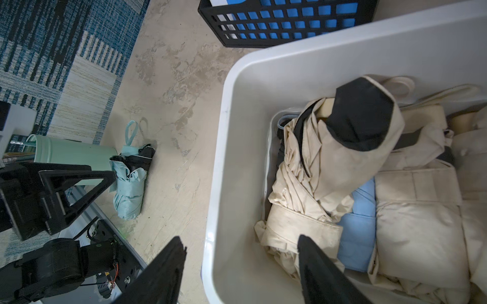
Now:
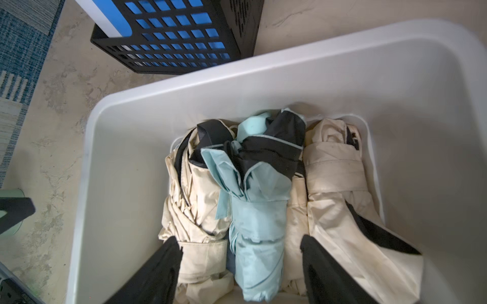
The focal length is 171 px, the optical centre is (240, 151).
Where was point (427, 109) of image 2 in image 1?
out of view
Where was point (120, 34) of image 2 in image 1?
[227, 3]
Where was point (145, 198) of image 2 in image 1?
[253, 166]
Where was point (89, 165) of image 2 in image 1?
[228, 122]
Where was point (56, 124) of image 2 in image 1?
[145, 94]
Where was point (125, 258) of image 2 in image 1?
[240, 220]
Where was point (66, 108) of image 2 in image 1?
[154, 80]
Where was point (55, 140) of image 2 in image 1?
[144, 108]
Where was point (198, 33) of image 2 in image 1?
out of view
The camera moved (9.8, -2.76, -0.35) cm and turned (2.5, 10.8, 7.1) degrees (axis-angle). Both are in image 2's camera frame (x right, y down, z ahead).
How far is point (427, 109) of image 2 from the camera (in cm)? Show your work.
Same point in image 1: out of view, so can't triangulate
Depth ≈ 12.1 cm
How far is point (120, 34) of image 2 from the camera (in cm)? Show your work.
Same point in image 1: (227, 3)
Lens distortion: small, but non-square pixels can throw off triangulation
Depth ≈ 28.5 cm
